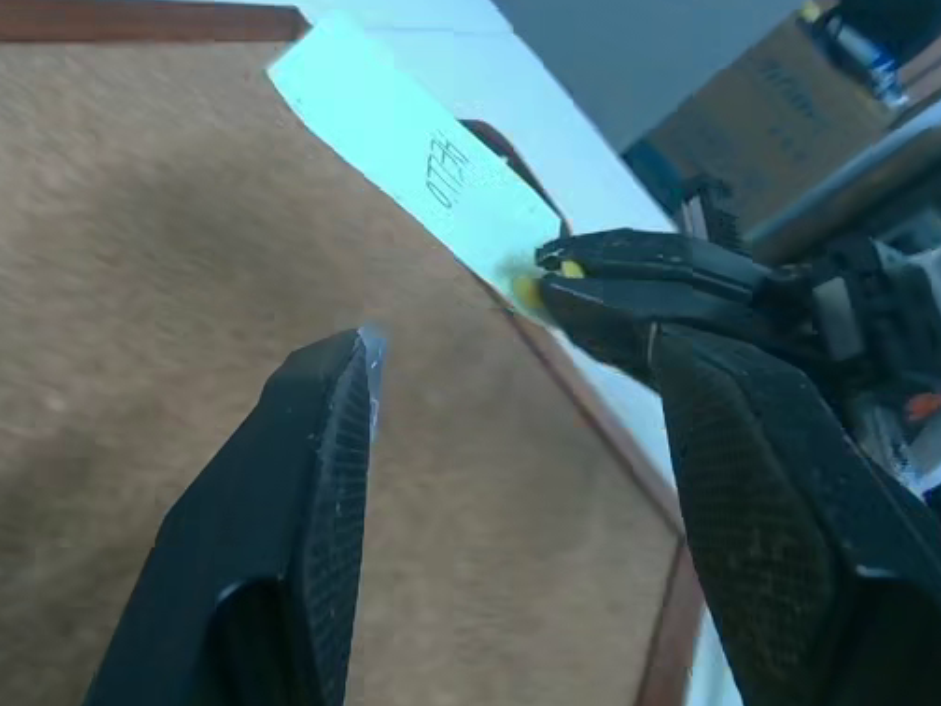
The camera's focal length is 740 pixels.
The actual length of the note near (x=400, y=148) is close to 69 mm.
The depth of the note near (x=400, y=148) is 163 mm.
